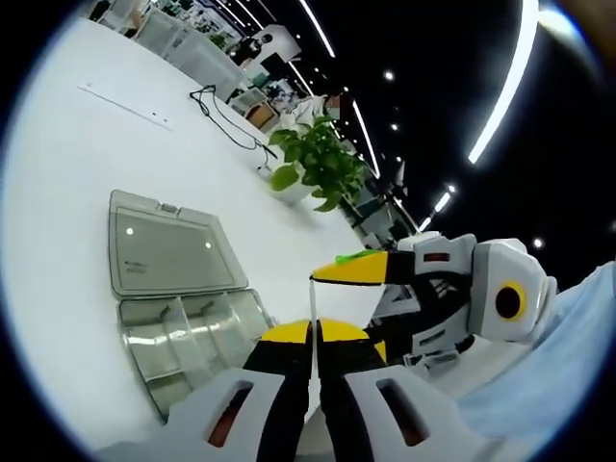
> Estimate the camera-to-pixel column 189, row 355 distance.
I'd estimate 13.9 cm.
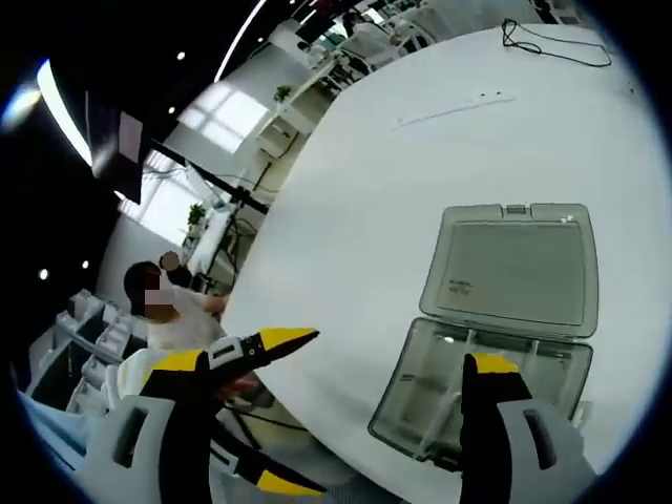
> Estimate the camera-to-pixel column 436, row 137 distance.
I'd estimate 31.2 cm.
